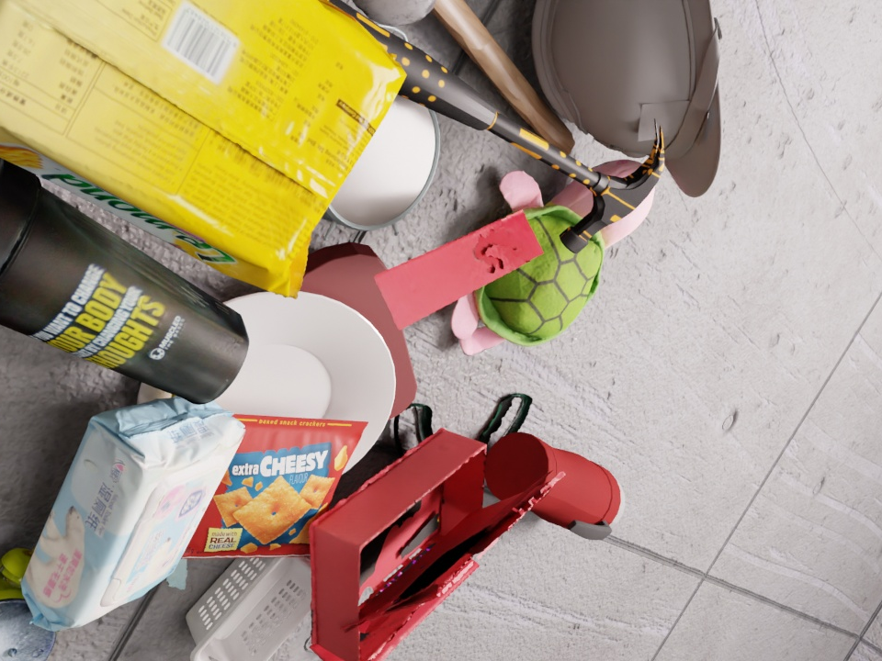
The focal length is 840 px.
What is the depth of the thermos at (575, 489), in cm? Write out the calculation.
Edges: (486, 454), (619, 510)
True span parallel to the image plane ≈ 16.0 cm
Apparent span = √((619 - 486)² + (510 - 454)²) = 144 px
Depth = focal length · true span / apparent span = 840 · 16.0 / 144 = 93.3 cm
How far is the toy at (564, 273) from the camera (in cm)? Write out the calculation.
Edges: (532, 177), (466, 354)
True span parallel to the image plane ≈ 17.8 cm
Apparent span = √((532 - 466)² + (354 - 177)²) = 189 px
Depth = focal length · true span / apparent span = 840 · 17.8 / 189 = 79.1 cm
